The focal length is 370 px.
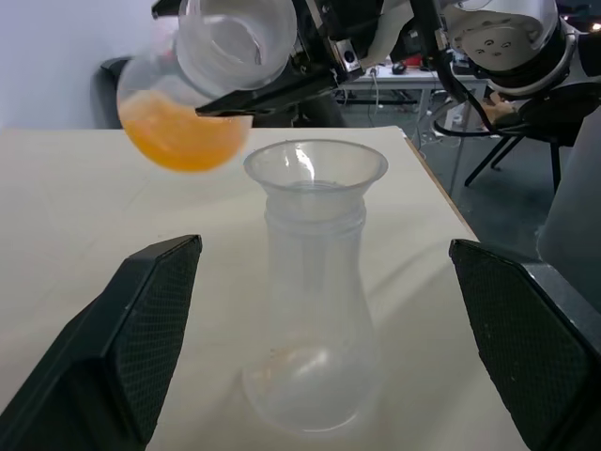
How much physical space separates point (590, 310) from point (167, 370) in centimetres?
8.0

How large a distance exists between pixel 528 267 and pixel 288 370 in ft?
0.58

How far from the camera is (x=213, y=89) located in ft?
0.57

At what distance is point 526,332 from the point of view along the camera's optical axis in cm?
6.9

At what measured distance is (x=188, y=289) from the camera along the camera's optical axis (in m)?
0.09

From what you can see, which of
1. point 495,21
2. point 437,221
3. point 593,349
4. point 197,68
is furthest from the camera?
point 437,221

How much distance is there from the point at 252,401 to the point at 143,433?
0.509 feet

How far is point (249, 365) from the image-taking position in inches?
8.94

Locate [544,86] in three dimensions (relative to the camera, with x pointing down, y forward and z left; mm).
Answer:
(-110, 289, -193)

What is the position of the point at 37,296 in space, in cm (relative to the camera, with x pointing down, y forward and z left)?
(5.5, 28.8, 20.5)

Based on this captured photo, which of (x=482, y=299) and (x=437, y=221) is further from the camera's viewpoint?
(x=437, y=221)

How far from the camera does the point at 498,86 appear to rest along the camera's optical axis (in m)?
0.30

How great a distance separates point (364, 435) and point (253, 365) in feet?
0.25

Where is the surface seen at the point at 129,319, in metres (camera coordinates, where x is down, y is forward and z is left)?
(0.015, 0.061, 0.028)

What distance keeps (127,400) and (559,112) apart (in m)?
0.37

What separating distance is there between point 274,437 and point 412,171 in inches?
15.33

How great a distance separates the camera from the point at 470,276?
0.09 m

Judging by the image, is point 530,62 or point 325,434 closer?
point 325,434

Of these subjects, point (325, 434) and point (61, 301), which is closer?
point (325, 434)

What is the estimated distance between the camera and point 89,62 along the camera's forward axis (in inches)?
32.94

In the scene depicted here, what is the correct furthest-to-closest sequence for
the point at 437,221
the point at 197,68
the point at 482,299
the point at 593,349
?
the point at 437,221, the point at 197,68, the point at 482,299, the point at 593,349

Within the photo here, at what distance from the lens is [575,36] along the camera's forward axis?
0.896ft

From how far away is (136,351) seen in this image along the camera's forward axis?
63 mm
